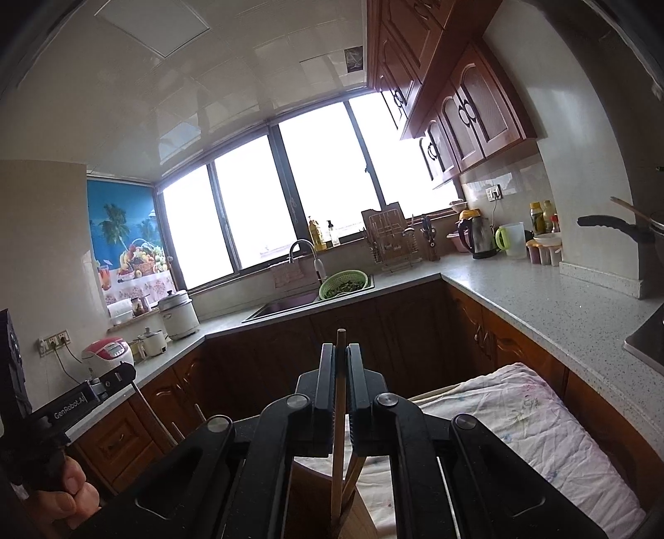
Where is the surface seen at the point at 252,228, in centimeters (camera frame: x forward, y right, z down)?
(207.2, -72.2, -48.3)

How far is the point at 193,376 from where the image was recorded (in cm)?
122.4

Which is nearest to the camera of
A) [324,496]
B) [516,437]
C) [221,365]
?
[324,496]

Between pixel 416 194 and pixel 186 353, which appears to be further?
pixel 416 194

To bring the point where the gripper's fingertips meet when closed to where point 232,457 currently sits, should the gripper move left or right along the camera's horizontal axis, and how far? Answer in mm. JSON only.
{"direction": "left", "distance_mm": 31}

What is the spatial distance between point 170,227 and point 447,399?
2662 millimetres

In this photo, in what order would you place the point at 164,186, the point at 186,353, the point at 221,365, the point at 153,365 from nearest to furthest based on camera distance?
the point at 153,365, the point at 186,353, the point at 221,365, the point at 164,186

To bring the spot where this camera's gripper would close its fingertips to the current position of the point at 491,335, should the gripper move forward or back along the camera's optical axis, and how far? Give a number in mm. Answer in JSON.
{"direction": "forward", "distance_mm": 601}

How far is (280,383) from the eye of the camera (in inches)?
56.37

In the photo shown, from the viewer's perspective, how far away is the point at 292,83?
1388 millimetres

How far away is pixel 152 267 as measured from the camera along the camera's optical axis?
1.860 metres

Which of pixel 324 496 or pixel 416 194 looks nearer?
pixel 324 496

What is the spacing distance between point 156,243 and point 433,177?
8.011ft

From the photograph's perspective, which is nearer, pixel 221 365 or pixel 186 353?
pixel 186 353

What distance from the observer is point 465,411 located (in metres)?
0.369

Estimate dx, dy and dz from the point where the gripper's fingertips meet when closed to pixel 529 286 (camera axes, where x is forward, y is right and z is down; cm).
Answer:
(51.5, 60.8, -3.0)

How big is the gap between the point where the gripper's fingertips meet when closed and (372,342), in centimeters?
123.3

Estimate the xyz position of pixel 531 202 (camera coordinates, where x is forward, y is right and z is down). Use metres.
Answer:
(0.954, 0.966, -0.407)

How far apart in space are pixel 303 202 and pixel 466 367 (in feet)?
5.421

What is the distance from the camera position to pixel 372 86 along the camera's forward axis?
5.230 ft

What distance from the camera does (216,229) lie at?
2.091 m

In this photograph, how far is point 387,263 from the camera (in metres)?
1.609

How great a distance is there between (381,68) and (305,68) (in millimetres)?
511

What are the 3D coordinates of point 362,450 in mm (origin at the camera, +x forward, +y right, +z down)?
(66, 8, 51)

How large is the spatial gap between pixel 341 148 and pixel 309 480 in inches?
83.37

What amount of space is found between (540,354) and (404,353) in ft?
2.992

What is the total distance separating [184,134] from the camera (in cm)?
150.3
